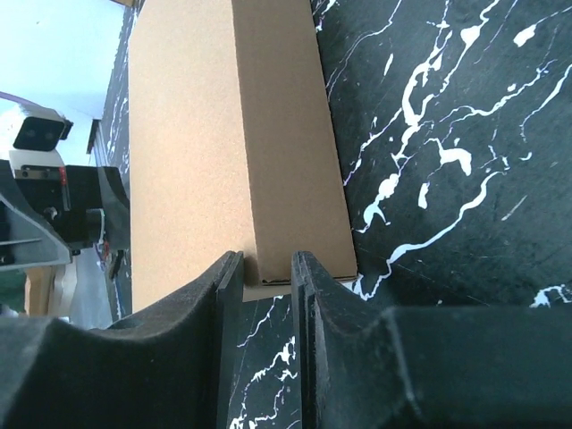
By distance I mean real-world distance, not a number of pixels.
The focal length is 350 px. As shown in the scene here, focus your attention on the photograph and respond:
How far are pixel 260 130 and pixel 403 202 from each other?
7.4cm

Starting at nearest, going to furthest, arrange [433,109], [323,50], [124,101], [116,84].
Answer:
[433,109], [323,50], [124,101], [116,84]

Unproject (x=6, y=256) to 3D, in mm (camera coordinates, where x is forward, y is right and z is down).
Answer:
(309, -249, 34)

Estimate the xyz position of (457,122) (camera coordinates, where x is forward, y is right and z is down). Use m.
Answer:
(0.144, 0.070, -0.039)

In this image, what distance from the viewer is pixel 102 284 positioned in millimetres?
660

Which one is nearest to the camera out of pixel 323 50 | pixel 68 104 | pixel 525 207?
pixel 525 207

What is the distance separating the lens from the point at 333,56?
0.667ft

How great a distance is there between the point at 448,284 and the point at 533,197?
0.149 ft

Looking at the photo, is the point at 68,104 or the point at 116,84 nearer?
the point at 116,84

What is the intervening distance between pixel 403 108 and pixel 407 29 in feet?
0.123

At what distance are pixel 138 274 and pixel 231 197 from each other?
14.2 cm

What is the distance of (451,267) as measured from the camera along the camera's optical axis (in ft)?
0.467

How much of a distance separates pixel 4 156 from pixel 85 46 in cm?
44.6

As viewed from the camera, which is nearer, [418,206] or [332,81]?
[418,206]

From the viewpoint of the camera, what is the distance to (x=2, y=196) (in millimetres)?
300

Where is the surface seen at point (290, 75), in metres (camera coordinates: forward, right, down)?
(0.186, 0.002, -0.076)

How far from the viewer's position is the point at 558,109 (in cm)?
11.7

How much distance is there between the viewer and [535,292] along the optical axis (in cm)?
11.9

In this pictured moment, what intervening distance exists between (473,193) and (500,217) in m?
0.014

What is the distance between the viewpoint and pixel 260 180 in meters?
0.155

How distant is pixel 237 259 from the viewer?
0.133 metres

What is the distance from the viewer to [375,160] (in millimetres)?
175

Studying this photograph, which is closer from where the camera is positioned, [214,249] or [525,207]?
[525,207]
